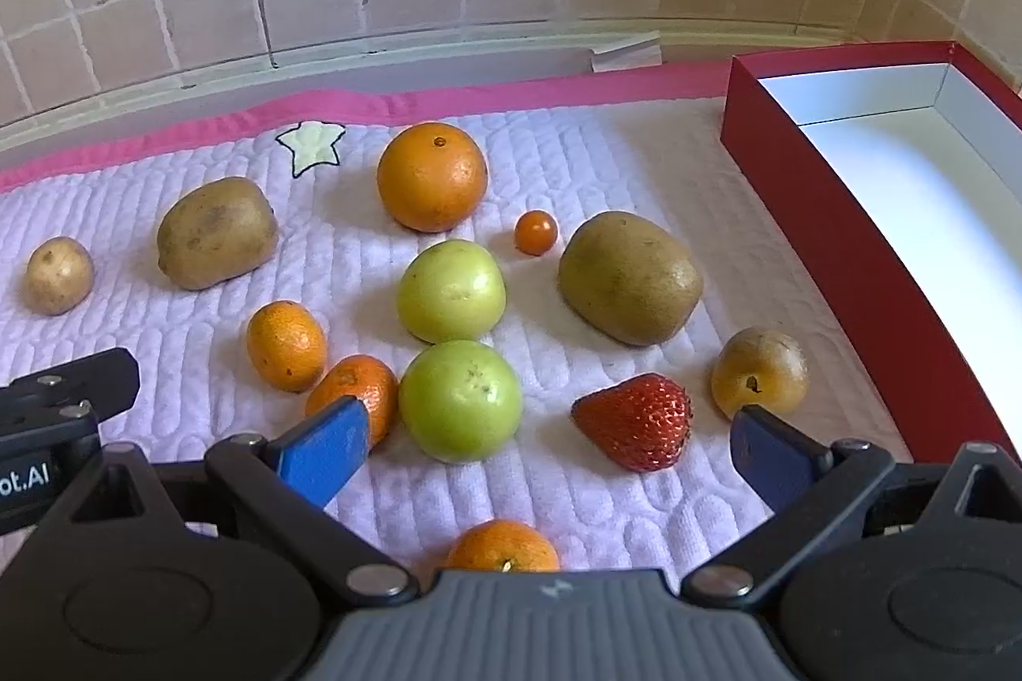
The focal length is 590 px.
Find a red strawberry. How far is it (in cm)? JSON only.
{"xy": [639, 422], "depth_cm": 22.0}
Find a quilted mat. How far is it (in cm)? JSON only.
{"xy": [630, 181], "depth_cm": 35.6}
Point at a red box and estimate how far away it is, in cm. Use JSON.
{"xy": [851, 260], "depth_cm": 27.0}
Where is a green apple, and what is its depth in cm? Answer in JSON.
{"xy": [460, 400], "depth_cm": 21.1}
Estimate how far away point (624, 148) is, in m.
0.378
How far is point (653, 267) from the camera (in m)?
0.255
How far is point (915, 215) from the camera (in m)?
0.340
